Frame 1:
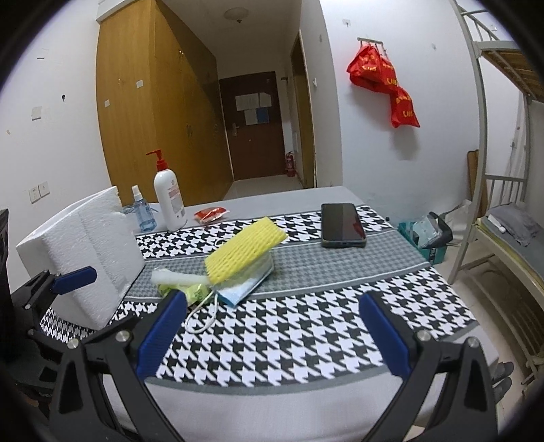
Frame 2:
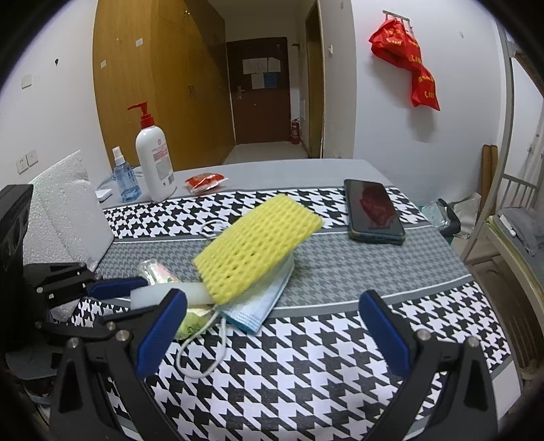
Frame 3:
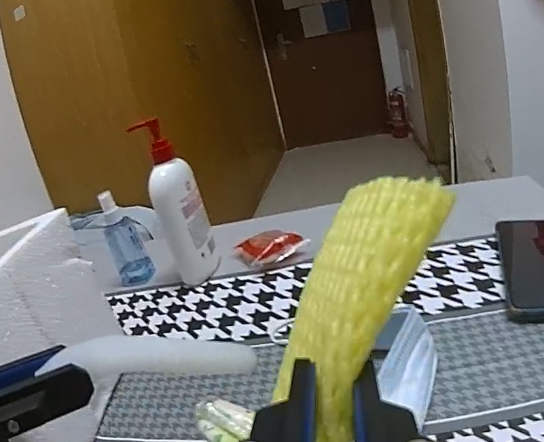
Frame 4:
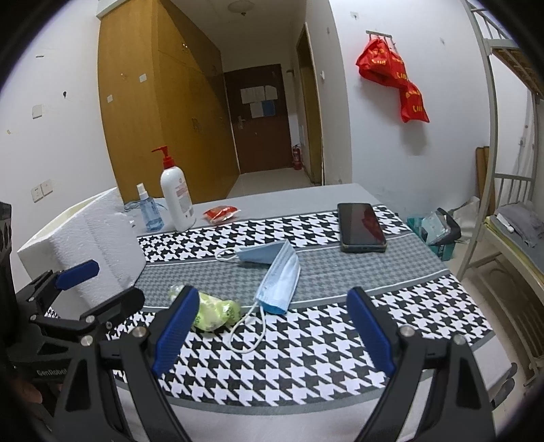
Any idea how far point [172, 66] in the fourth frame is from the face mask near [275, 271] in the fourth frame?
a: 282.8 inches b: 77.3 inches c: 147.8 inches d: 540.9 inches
b
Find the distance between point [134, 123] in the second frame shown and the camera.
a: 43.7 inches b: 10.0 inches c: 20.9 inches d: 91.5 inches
a
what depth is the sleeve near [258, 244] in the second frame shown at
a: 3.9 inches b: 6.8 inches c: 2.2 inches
b
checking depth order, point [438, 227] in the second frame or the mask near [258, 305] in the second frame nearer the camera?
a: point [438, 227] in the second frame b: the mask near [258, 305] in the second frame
b
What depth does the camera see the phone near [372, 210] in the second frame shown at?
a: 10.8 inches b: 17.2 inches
a
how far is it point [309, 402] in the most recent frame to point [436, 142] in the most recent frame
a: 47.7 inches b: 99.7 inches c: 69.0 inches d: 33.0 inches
c
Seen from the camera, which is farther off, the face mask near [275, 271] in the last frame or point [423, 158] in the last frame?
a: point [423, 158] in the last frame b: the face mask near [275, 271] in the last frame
a
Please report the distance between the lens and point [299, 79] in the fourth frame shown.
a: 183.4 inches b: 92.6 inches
b
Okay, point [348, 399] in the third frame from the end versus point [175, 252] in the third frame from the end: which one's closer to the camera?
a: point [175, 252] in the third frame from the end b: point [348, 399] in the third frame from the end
b
